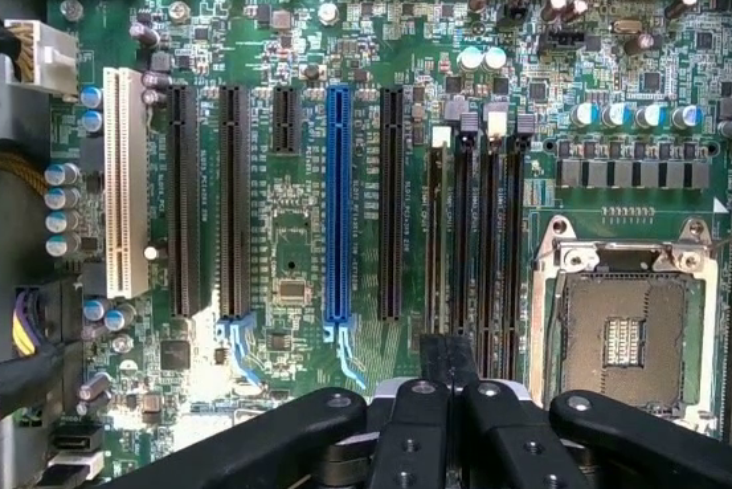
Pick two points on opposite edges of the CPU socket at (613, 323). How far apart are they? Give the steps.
Actual span ≈ 7.9 cm
Endpoints: (530, 322), (717, 325)
Apparent span = √((717 − 530)² + (325 − 322)²) = 187 px
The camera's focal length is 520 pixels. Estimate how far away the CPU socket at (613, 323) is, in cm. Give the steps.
Depth = focal length × actual span ÷ apparent span = 520 × 7.9 ÷ 187 = 22.0 cm
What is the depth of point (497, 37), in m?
0.21
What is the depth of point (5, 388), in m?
0.14
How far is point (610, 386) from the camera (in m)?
0.21
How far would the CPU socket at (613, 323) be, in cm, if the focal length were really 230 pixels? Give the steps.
Depth = focal length × actual span ÷ apparent span = 230 × 7.9 ÷ 187 = 9.7 cm
